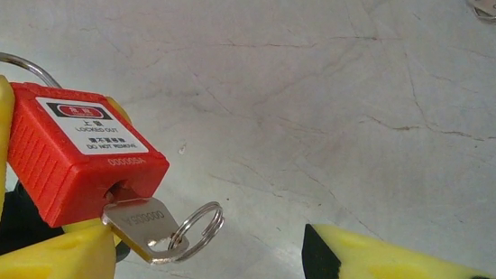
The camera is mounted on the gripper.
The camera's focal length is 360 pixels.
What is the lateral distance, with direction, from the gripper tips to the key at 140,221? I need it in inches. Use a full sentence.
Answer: The lateral move that lines the hand up with the key at 140,221 is 0.8 in to the left.
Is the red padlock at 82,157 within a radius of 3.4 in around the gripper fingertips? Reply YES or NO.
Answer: YES.
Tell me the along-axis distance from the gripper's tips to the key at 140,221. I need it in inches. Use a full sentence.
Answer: The remaining forward travel before the fingers are even with the key at 140,221 is 0.4 in.
